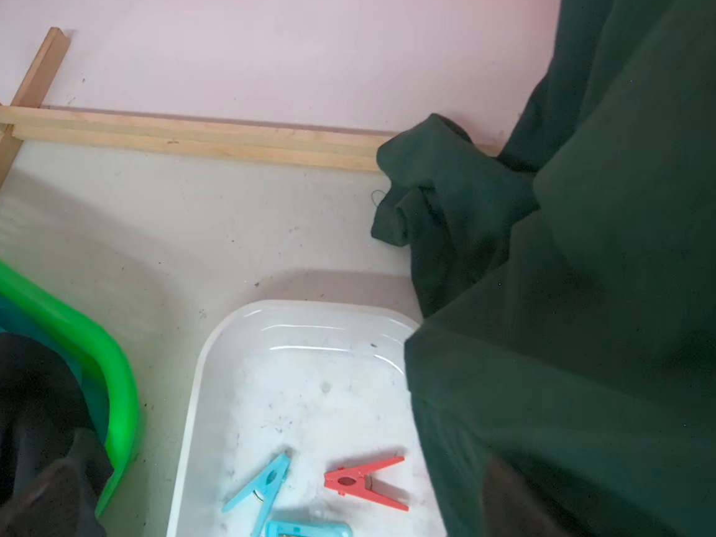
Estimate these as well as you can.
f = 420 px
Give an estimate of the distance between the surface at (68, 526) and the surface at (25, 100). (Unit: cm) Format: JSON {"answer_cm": 51.2}
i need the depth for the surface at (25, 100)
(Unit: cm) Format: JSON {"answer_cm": 40.5}
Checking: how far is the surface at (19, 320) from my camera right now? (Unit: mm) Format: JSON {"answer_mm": 306}
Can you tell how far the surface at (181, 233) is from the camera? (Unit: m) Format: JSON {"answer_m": 0.371}
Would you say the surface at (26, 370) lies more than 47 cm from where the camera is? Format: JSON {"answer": false}
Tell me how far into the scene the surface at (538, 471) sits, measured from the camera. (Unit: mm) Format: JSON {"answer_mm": 105}
